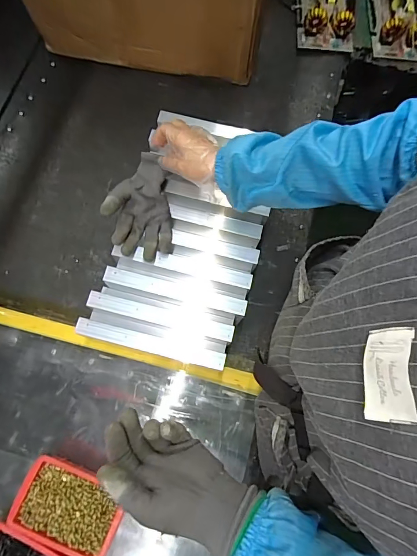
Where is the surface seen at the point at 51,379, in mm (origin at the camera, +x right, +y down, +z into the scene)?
(-270, 174, 604)

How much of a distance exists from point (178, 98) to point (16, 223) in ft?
1.429

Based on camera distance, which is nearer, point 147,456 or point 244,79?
point 147,456

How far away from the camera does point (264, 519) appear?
31.9 centimetres

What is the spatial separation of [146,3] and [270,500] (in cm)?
80.2

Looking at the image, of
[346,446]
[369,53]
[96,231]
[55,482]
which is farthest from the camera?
[369,53]

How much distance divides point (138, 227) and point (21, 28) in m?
0.672

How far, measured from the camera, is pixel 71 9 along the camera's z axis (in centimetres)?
67.8

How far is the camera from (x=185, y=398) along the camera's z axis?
594mm

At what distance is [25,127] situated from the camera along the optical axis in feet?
2.421

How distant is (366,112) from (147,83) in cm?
74.4

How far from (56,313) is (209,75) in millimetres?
600

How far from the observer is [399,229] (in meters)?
0.216

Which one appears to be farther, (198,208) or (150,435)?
(198,208)

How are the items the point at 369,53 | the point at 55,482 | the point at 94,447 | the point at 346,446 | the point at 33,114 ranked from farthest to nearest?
1. the point at 369,53
2. the point at 33,114
3. the point at 94,447
4. the point at 55,482
5. the point at 346,446

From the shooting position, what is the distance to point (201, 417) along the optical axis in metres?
0.584

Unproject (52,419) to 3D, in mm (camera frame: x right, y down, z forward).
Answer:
(-261, 236, 587)

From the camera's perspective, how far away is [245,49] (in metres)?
0.711

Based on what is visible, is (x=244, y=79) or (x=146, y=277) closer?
(x=146, y=277)

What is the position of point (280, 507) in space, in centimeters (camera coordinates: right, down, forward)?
(6.7, 21.4, 32.6)

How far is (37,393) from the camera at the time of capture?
0.598 metres

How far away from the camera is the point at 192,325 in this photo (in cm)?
53.6

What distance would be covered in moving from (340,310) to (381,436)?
8.6 centimetres
